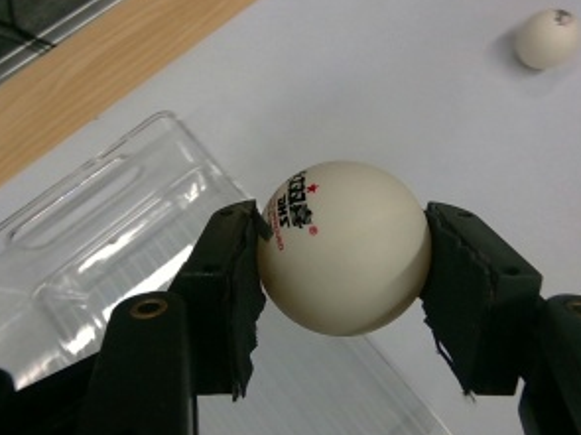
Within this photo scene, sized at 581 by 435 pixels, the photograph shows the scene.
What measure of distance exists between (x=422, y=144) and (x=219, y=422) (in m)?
0.235

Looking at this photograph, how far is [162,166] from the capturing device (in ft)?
1.044

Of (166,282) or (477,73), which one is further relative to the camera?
(477,73)

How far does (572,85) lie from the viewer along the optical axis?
0.313 m

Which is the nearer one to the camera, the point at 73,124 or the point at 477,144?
the point at 477,144

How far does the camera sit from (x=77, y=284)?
11.79 inches

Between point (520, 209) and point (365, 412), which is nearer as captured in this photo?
point (365, 412)

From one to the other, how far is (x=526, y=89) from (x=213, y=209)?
249 millimetres

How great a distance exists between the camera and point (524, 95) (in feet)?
1.030

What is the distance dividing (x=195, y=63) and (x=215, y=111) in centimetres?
4.5

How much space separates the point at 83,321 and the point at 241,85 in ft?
0.671

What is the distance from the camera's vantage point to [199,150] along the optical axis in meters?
0.320

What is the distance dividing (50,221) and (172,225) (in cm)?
9.0

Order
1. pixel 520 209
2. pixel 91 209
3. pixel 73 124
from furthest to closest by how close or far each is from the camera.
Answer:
1. pixel 73 124
2. pixel 91 209
3. pixel 520 209

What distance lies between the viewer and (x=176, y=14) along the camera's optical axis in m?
0.366

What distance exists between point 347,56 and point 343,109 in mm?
46

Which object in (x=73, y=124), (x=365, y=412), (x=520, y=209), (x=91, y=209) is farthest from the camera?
(x=73, y=124)

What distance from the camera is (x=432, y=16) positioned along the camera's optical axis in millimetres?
336

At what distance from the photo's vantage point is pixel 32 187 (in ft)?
1.056

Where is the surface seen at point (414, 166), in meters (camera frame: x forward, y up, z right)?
(0.305, 0.037, 0.089)

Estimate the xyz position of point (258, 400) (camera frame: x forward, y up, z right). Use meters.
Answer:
(0.272, -0.117, -0.020)

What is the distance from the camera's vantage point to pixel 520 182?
29.7 cm

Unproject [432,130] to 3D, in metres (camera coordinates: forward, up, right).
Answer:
(0.312, 0.064, 0.104)
